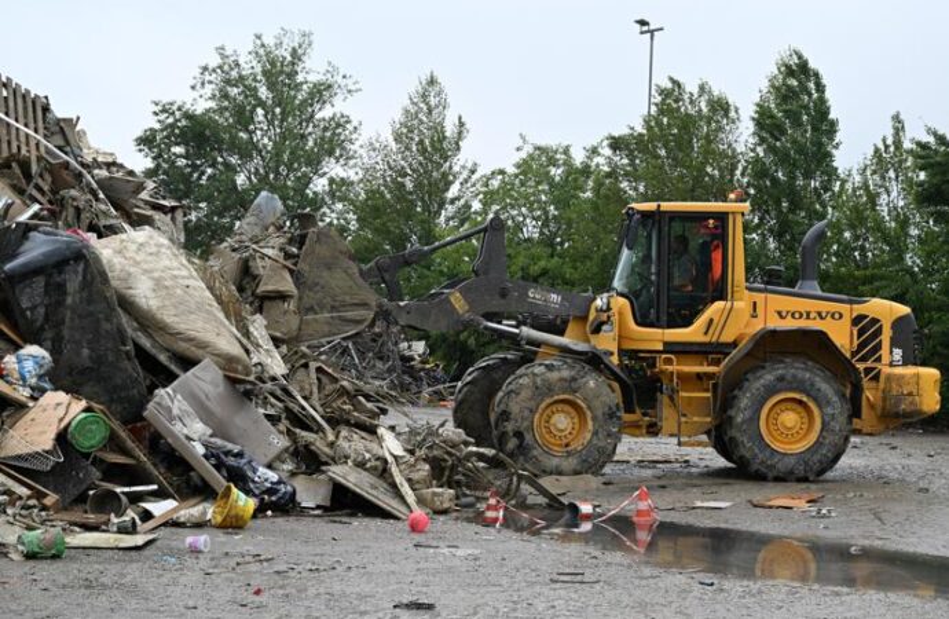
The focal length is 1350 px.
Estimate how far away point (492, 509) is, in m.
11.750
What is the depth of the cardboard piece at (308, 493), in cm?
1141.4
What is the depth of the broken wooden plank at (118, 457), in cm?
1054.3
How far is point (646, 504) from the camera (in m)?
11.906
